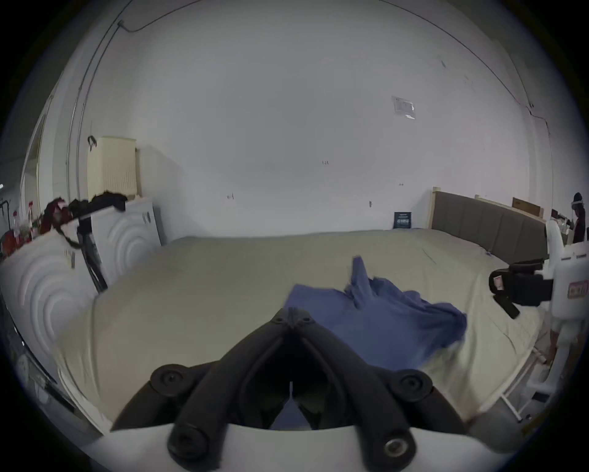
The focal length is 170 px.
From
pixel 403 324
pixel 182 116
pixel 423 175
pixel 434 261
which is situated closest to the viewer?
pixel 403 324

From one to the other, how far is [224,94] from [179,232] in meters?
1.080

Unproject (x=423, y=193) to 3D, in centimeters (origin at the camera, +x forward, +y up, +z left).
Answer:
(115.8, 35.7, -106.5)

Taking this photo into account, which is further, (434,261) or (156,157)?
(156,157)

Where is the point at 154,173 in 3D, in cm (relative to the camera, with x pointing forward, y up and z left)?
(100.4, 49.0, 109.1)

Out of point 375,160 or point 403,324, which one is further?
point 375,160

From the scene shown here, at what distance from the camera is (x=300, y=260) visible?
75.1 cm

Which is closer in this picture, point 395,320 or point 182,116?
point 395,320

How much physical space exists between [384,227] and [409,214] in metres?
0.267

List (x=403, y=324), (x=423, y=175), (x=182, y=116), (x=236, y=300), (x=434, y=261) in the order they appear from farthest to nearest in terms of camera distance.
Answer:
(x=423, y=175) → (x=182, y=116) → (x=434, y=261) → (x=236, y=300) → (x=403, y=324)

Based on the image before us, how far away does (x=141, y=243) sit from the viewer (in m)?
0.837

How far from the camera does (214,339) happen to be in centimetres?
34.8

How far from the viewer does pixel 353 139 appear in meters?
1.023

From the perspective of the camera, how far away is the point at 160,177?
1.019 metres

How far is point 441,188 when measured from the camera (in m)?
1.146

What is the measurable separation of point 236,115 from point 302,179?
0.636m

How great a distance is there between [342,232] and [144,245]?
54.29 inches

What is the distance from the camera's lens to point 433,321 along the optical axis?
32.6 cm

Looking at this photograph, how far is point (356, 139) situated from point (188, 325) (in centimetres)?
131.9

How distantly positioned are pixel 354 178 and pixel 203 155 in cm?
104.9

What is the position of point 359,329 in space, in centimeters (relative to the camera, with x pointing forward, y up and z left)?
(37.1, -22.9, -15.8)

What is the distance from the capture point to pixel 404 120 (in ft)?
3.176

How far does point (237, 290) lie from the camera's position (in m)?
0.543
